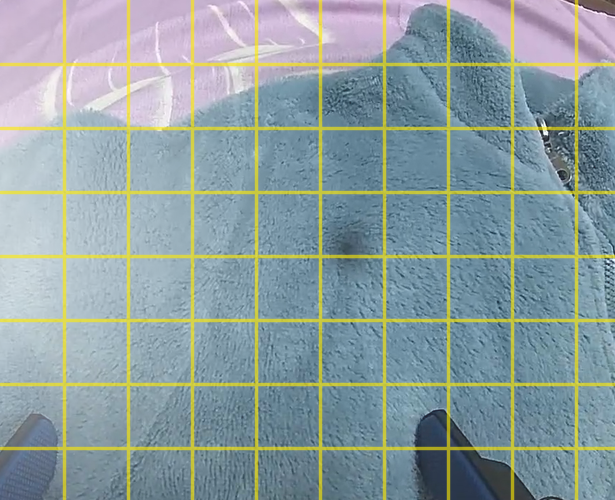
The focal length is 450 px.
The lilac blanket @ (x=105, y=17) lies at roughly 0.270 m from the camera.
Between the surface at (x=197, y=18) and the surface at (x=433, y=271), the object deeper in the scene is the surface at (x=197, y=18).
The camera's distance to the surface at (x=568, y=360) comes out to 0.120 m.
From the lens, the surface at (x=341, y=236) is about 0.139 m away.
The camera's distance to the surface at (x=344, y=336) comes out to 0.120 m.
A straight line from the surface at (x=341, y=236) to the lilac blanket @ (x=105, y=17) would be 0.262 m long.
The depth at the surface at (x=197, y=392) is 0.106 m.
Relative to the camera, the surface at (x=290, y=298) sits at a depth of 0.125 m.
